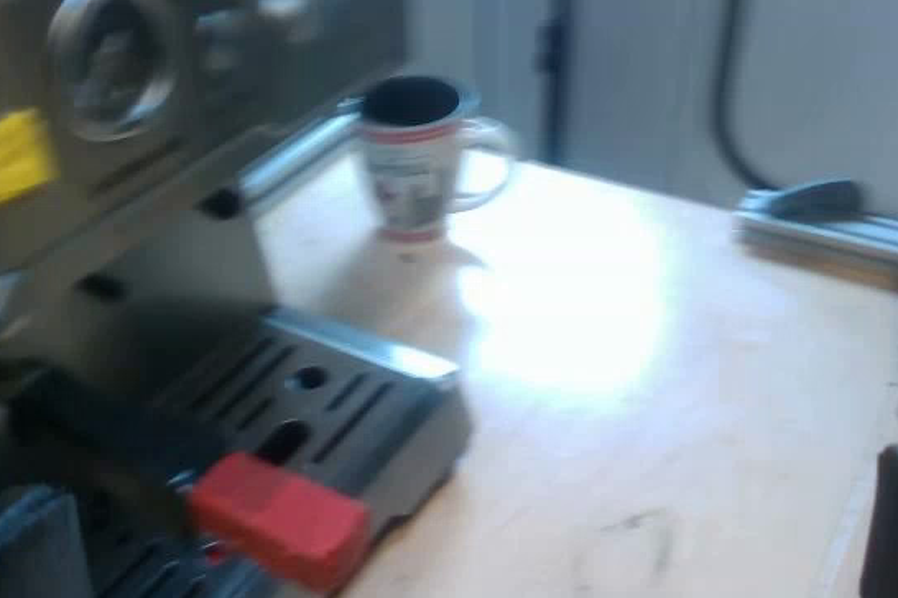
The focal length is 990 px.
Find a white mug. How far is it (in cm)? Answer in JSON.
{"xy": [416, 158], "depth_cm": 66.4}
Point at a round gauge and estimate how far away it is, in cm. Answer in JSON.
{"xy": [115, 56], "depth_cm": 28.1}
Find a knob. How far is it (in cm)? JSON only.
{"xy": [285, 7], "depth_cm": 32.9}
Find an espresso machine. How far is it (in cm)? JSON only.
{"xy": [150, 43], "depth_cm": 29.0}
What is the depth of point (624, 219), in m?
0.733
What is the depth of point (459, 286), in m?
0.673
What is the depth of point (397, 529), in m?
0.504
